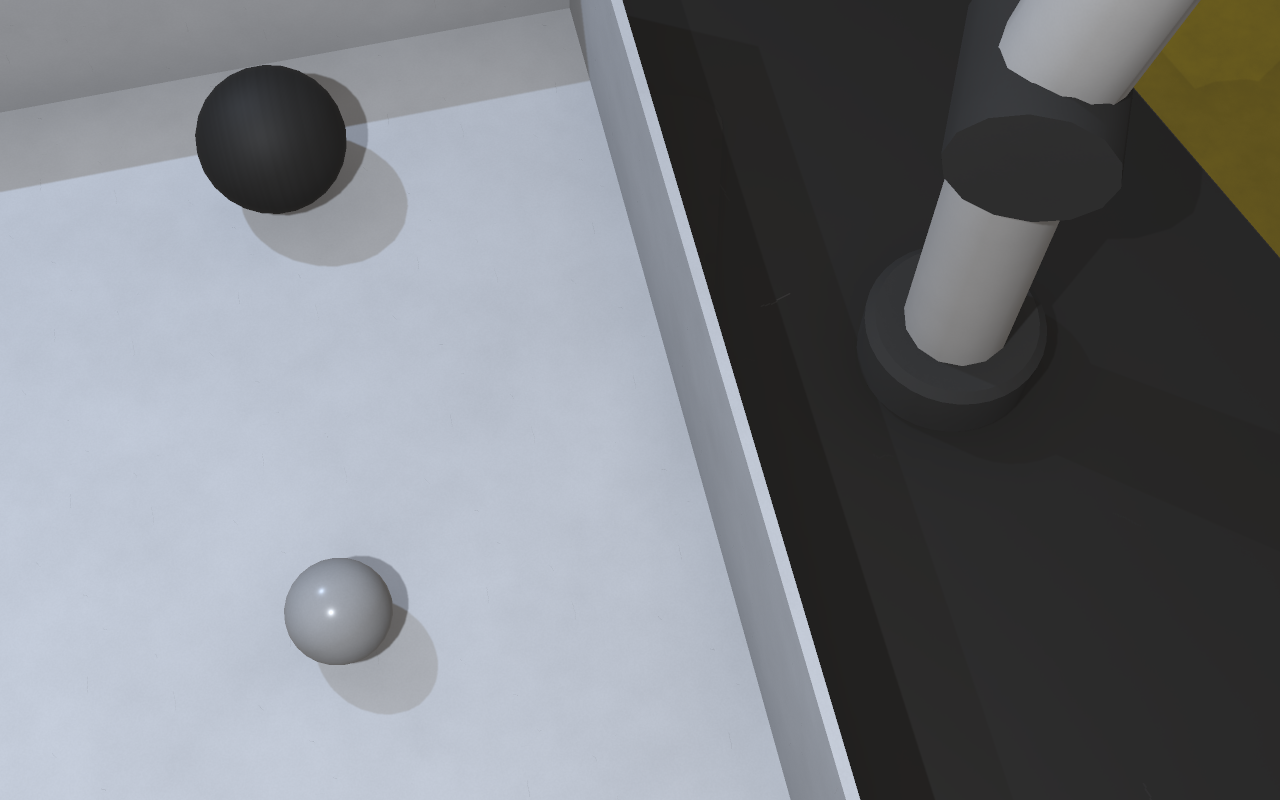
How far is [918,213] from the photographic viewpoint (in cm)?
76.4

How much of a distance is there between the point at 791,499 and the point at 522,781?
16.6cm

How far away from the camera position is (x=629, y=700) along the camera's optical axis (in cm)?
65.7

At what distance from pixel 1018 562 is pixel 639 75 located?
0.847 ft

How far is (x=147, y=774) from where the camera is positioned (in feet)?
2.106

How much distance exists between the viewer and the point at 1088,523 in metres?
0.696

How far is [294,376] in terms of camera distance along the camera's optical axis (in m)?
0.720

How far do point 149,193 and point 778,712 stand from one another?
1.255 ft

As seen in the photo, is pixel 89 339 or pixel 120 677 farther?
pixel 89 339

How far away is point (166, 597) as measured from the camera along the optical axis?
2.213 feet

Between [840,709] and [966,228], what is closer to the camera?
[966,228]

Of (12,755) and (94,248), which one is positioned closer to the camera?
(12,755)

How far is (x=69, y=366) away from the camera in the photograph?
721 millimetres

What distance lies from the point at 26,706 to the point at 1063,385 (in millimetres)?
460

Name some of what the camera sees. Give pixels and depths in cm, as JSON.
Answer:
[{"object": "ball", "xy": [338, 611], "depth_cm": 62.9}]

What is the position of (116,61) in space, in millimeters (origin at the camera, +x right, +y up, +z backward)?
(-248, 160, -769)

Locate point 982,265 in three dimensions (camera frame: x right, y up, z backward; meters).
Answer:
(0.130, 0.051, -0.618)

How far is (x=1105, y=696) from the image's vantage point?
662mm
